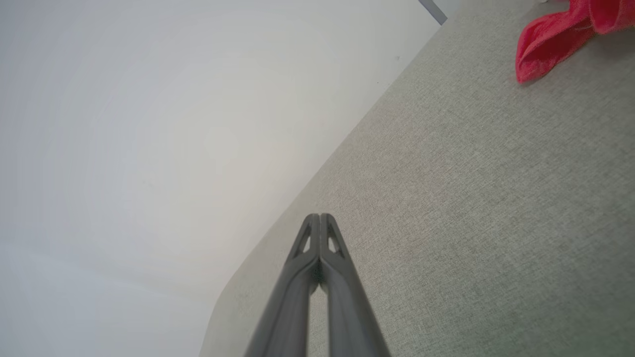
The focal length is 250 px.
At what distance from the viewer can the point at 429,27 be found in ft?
1.71

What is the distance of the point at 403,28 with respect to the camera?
520 millimetres

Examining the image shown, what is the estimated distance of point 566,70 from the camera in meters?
0.16

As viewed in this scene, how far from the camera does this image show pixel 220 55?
0.50 metres

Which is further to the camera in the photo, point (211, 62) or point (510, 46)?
point (211, 62)

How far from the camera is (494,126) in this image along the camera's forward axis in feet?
0.61

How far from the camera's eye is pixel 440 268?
17.2 centimetres

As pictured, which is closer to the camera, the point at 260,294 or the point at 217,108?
the point at 260,294

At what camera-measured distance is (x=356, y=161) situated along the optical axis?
342mm

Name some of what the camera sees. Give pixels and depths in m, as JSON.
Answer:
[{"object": "garment", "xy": [555, 34], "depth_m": 0.142}]

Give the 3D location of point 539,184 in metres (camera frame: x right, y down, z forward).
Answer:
(0.134, 0.005, 0.144)

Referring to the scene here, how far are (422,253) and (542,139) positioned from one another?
0.11m

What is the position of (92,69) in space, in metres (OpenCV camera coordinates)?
(-0.441, -0.210, 0.460)

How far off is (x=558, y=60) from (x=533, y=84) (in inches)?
0.81

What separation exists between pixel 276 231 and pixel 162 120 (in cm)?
35.9

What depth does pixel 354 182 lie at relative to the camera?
12.44 inches

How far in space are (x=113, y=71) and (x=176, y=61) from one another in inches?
4.89

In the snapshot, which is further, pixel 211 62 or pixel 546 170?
pixel 211 62
